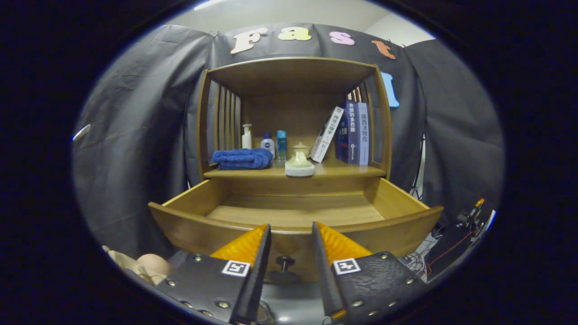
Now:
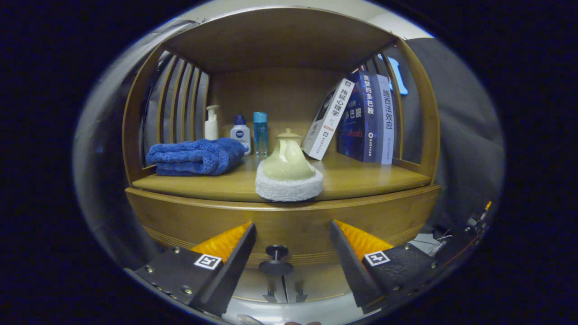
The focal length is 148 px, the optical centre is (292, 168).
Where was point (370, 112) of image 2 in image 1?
[352, 130]
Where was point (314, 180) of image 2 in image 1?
[310, 168]
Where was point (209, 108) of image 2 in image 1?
[245, 126]
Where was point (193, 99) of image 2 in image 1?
[232, 117]
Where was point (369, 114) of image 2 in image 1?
[351, 132]
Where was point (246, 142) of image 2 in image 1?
[272, 150]
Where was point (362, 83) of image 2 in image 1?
[348, 109]
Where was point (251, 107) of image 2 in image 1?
[274, 125]
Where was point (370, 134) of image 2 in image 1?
[352, 145]
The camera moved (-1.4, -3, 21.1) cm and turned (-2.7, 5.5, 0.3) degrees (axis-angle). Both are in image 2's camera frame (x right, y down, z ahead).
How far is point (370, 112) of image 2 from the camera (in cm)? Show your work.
Match in image 1: (352, 130)
Lens distortion: too large to triangulate
Estimated depth ~ 28.5 cm
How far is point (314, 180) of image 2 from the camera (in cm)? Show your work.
Match in image 1: (310, 168)
Lens distortion: small
Without the rotation = (310, 168) rotated by (2.7, -5.5, -0.3) degrees = (296, 161)
Parallax in y = 161 - 180 = -19 px
Pixels from centre = 161 - 168 = -7 px
Depth = (focal length * move down - pixels from centre * move ahead) / parallax = (148 * (-3) - (-7) * 21.1) / (-19) = (-444 - (-147.7)) / (-19) = -296.3 / (-19) = 15.6 cm
